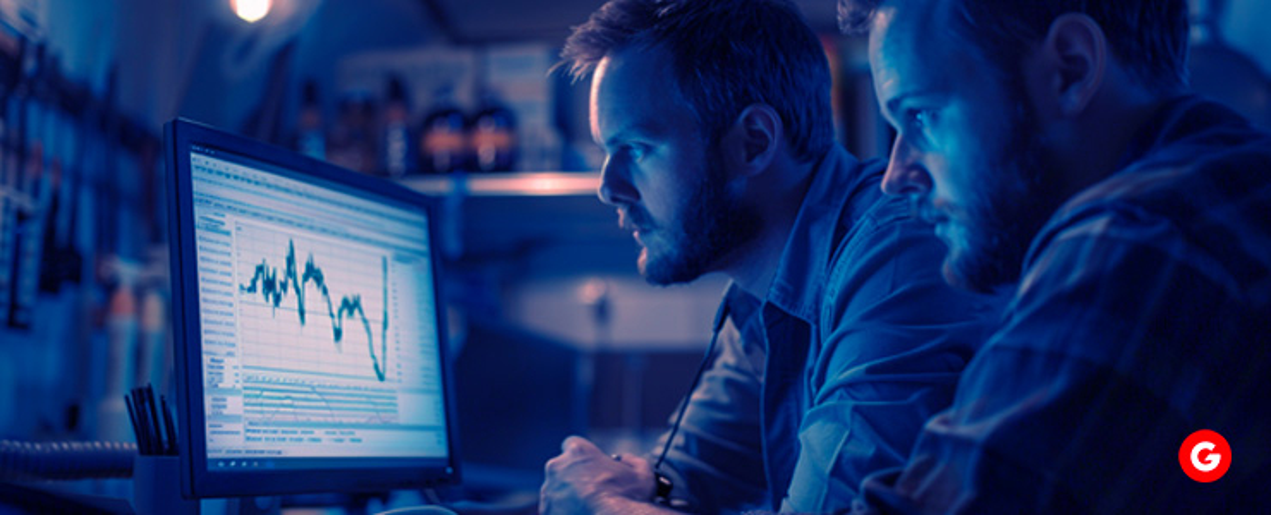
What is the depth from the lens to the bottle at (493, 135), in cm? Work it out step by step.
Edges: (492, 98), (494, 172)
True size across the line of sight ≈ 17.1 cm
Size in pixels = √((494 - 492)² + (172 - 98)²) = 74 px
Focal length ≈ 1010 px
Distance = focal length × true size / size in pixels = 1010 × 17.1 / 74 = 233.4 cm
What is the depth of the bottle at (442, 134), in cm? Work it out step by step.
Edges: (442, 84), (442, 174)
True size across the line of sight ≈ 20.8 cm
Size in pixels = 174 - 84 = 90 px
Distance = focal length × true size / size in pixels = 1010 × 20.8 / 90 = 233.4 cm
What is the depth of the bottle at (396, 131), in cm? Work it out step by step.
Edges: (393, 73), (398, 177)
True size across the line of sight ≈ 24.2 cm
Size in pixels = √((398 - 393)² + (177 - 73)²) = 104 px
Distance = focal length × true size / size in pixels = 1010 × 24.2 / 104 = 235.0 cm
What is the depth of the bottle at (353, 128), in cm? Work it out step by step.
Edges: (353, 91), (353, 170)
True size across the line of sight ≈ 18.3 cm
Size in pixels = 170 - 91 = 79 px
Distance = focal length × true size / size in pixels = 1010 × 18.3 / 79 = 234.0 cm
